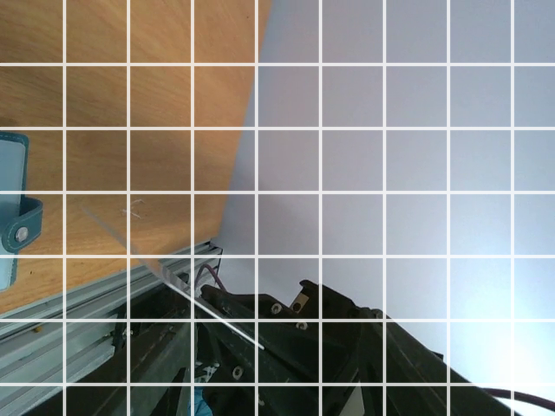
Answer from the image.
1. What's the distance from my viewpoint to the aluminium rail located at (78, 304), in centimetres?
35.3 cm.
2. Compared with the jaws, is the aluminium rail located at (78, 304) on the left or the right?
Left.
